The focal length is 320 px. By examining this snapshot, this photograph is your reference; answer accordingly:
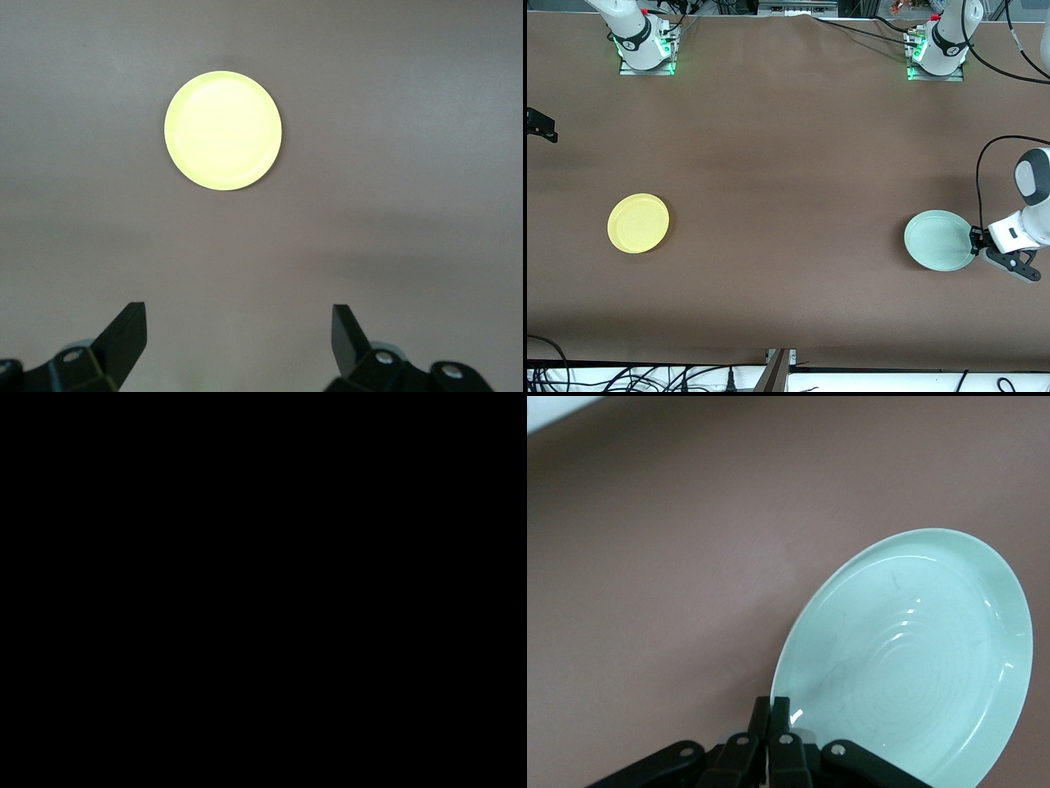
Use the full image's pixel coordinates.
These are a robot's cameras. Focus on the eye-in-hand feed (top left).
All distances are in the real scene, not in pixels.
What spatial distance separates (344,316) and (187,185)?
0.439 meters

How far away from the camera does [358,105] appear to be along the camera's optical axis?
501mm

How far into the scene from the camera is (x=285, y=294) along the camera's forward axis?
0.570 m

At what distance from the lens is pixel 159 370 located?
2.002ft

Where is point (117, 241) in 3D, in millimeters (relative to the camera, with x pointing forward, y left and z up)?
(557, 258, -78)

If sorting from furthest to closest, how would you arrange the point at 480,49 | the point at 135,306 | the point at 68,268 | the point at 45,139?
1. the point at 68,268
2. the point at 45,139
3. the point at 480,49
4. the point at 135,306

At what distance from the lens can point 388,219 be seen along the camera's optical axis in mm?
537

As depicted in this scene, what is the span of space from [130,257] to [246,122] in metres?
0.316

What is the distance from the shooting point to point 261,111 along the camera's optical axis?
0.498m

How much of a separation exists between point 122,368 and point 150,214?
1.466 feet

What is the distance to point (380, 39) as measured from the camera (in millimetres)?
481

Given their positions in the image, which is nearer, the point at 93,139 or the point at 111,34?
the point at 111,34

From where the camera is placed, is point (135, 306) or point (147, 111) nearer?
point (135, 306)

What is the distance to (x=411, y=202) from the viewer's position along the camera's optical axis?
1.739 ft

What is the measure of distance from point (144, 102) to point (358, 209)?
395mm

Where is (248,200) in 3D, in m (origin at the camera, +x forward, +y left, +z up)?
(0.537, 0.026, -0.005)

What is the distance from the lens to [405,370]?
0.330 feet

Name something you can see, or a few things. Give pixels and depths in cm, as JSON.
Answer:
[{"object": "yellow plate", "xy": [223, 130], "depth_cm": 50.8}]
